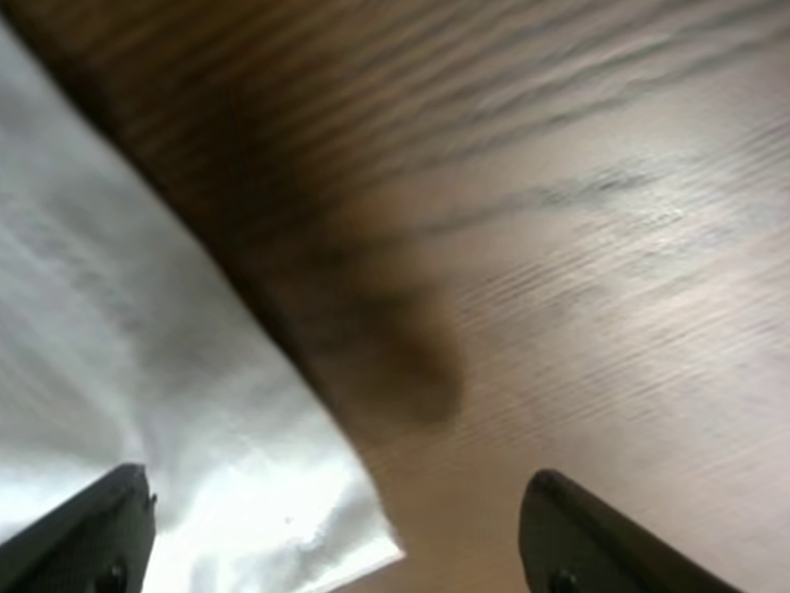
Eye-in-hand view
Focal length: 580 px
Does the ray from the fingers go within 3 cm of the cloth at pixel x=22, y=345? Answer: no
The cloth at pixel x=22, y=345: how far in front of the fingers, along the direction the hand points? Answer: 8 mm
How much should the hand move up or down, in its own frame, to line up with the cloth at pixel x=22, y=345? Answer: 24 mm up
